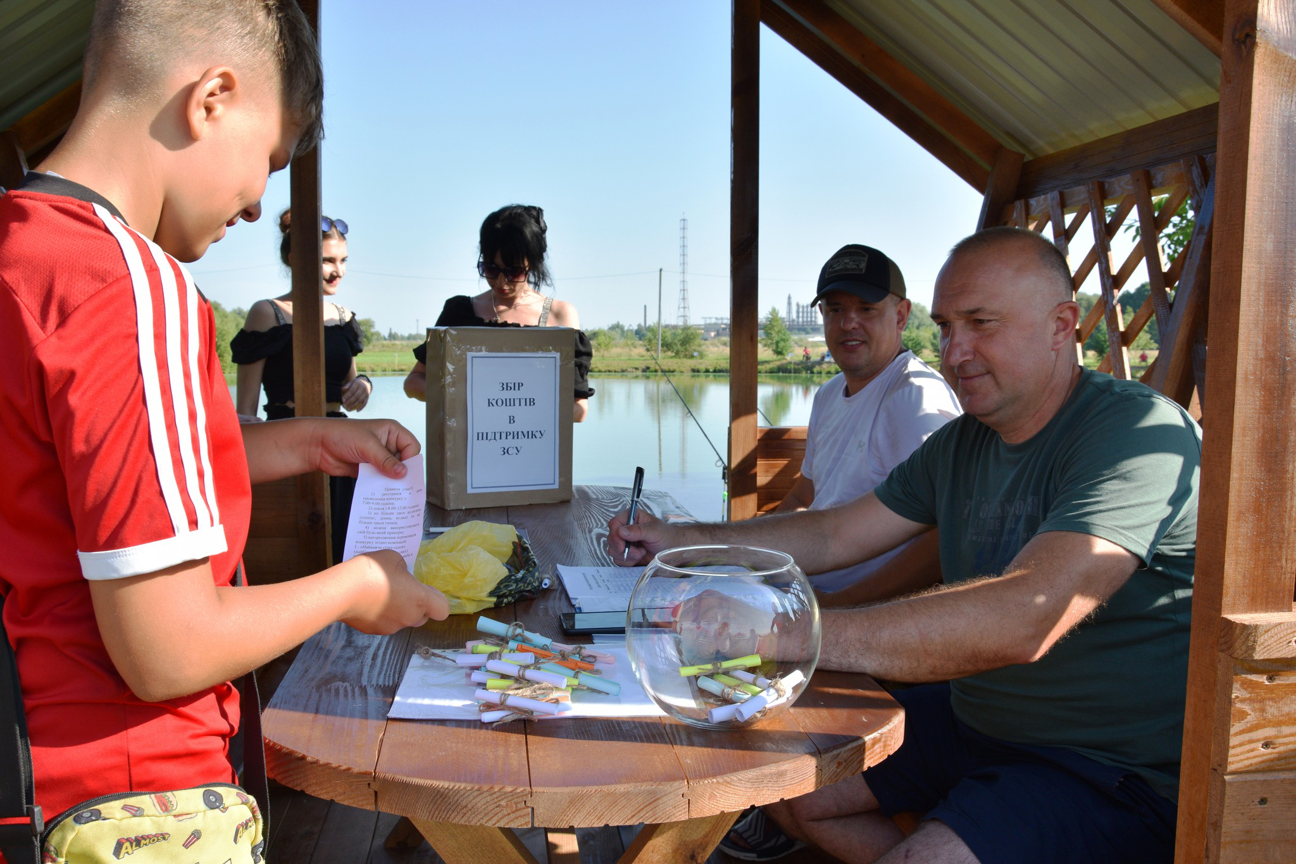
Operator: Compute the depth of the spot at pixel 171,659 in camera coordinates.
Robot: Looks like 1.12 meters.
Operator: Compute the depth of the spot at pixel 903,627 in camera coordinates.
Robot: Looks like 1.59 meters.
Operator: Compute the depth of the cardboard donation box in camera coordinates.
Robot: Looks like 2.54 meters.
Operator: Compute the depth of the yellow plastic bag at pixel 469,565 in camera coordinates.
Robot: Looks like 1.75 meters.
Operator: Compute the depth of the spot at pixel 118,610 in camera coordinates.
Robot: Looks like 1.09 meters.
Operator: Compute the depth of the spot at pixel 1294,223 in camera coordinates.
Robot: Looks like 1.39 meters.
Operator: Next, the distance between the cardboard donation box at pixel 499,414 and the yellow plastic bag at pixel 469,565.
Robot: approx 0.83 meters
